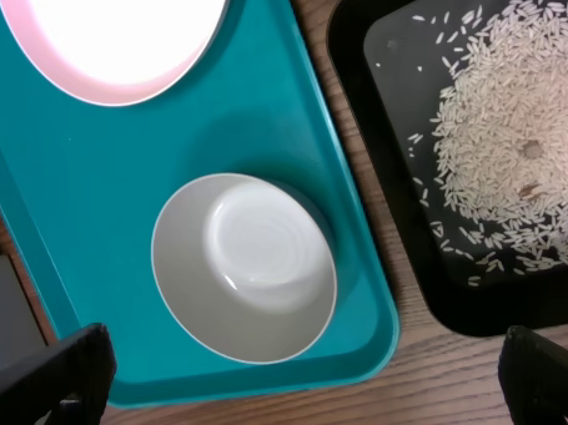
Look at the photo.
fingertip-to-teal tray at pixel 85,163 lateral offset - 0.175 m left.
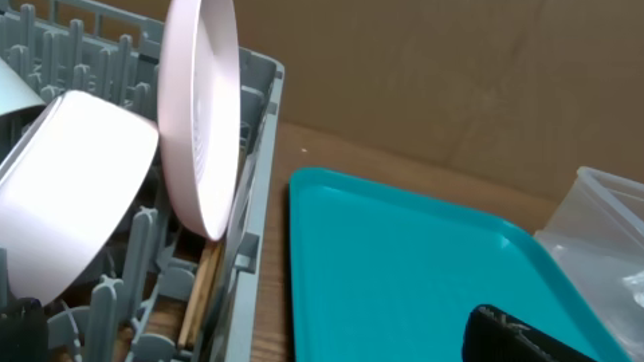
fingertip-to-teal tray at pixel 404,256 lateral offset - 0.141 m right.
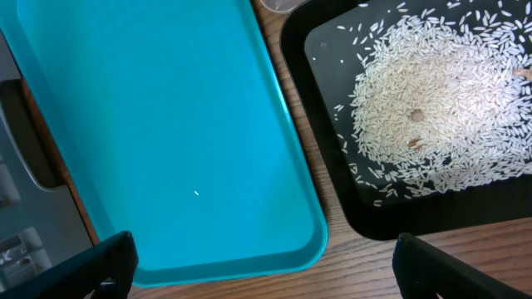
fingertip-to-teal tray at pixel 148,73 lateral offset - 0.126 m left.
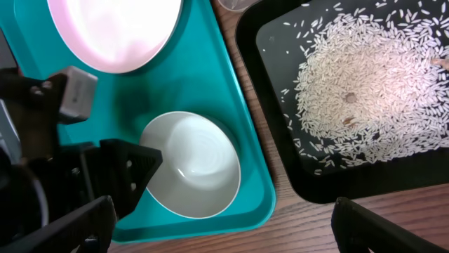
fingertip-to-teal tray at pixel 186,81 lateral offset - 0.044 m left.
